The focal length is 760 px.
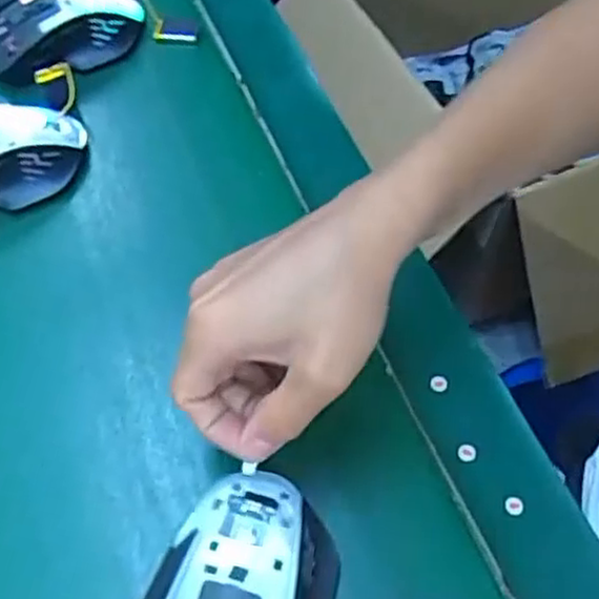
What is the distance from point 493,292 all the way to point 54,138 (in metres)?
0.451

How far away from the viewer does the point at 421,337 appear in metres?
0.411

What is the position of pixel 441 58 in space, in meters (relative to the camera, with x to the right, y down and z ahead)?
(0.181, -0.306, 0.945)

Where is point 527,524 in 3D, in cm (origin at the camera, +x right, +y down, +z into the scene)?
(10.7, 10.6, 36.6)

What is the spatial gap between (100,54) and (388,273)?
12.84 inches

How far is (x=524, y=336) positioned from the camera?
765 mm

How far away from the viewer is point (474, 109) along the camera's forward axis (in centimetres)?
35.9

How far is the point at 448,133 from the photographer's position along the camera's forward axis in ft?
1.153

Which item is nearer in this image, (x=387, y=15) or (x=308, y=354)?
(x=308, y=354)

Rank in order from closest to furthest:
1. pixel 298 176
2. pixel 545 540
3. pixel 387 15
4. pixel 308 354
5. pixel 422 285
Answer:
pixel 308 354
pixel 545 540
pixel 422 285
pixel 298 176
pixel 387 15

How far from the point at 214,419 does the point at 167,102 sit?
0.270m

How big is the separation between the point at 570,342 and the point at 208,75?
0.374 m

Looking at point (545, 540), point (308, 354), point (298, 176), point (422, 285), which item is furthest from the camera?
point (298, 176)

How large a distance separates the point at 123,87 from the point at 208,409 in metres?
0.284

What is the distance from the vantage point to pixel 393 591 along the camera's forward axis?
39.3 centimetres

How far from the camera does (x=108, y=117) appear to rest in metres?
0.513

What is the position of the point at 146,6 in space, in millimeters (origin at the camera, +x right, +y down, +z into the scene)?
(-113, -216, 547)

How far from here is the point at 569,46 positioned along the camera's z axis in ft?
1.198

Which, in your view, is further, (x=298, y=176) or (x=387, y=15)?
(x=387, y=15)

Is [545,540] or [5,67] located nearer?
[545,540]

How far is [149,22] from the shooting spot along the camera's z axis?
548 millimetres

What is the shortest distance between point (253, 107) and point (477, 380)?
9.34 inches

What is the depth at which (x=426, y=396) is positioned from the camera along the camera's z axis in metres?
0.398
